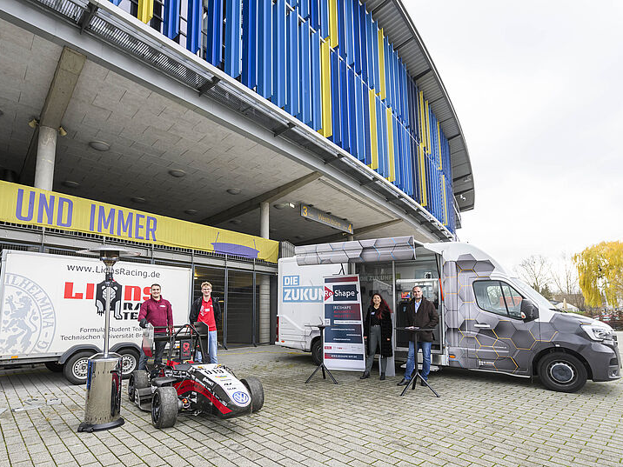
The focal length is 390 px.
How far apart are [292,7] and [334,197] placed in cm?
816

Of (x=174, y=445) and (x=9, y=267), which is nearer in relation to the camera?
(x=174, y=445)

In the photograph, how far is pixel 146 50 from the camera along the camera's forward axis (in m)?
9.40

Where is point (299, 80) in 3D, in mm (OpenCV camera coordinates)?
(-399, -5466, 13890)

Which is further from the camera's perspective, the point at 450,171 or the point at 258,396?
the point at 450,171

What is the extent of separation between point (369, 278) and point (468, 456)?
20.4 feet

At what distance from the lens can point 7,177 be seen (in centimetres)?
1606

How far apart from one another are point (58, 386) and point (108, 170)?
32.4 ft

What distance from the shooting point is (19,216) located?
30.7 ft

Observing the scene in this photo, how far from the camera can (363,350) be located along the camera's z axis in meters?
7.73

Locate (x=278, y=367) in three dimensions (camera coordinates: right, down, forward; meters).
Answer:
(-0.79, 3.29, 9.57)

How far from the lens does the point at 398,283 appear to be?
31.3 feet

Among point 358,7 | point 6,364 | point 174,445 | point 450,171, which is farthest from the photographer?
point 450,171

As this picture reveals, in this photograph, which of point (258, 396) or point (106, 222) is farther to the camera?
point (106, 222)

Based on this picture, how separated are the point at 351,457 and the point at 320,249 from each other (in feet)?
17.3

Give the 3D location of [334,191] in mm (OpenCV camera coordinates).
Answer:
(1097, -1942, 18014)

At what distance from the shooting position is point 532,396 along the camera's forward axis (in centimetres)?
620

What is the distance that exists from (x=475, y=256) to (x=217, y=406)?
18.9 feet

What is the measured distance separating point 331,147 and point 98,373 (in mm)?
12069

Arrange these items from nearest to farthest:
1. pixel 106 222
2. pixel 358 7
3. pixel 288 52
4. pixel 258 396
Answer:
pixel 258 396 → pixel 106 222 → pixel 288 52 → pixel 358 7

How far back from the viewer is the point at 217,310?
26.4 feet

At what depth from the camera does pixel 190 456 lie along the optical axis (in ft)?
12.9

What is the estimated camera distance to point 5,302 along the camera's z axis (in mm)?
6987
